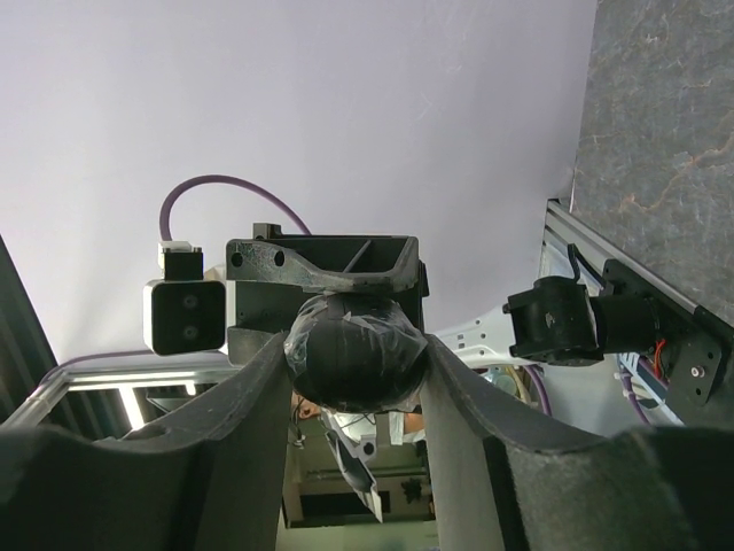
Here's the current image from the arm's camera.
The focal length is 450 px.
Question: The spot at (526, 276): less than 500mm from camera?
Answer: nope

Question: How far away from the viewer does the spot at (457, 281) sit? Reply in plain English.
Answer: Approximately 804mm.

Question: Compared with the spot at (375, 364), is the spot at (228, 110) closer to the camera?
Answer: nope

